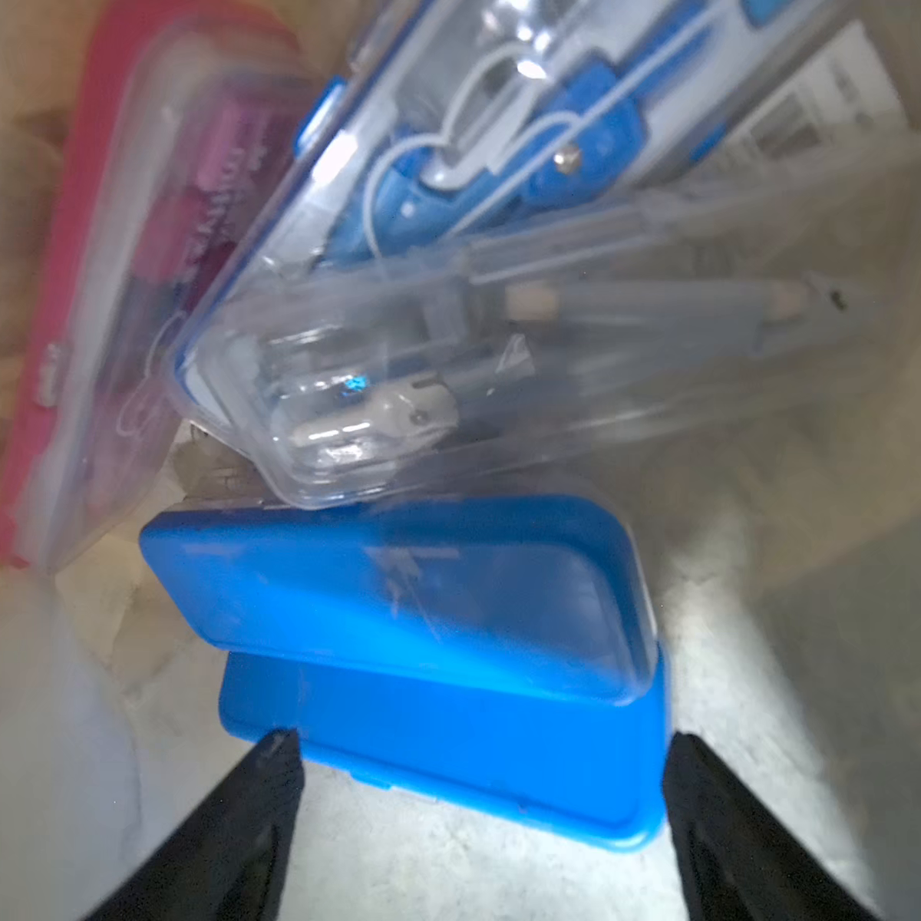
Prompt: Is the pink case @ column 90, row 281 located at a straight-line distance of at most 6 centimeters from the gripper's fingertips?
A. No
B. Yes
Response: A

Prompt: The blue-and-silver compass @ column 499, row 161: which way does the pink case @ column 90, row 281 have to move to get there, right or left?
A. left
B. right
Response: B

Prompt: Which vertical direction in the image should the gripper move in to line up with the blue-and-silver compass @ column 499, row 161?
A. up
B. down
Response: A

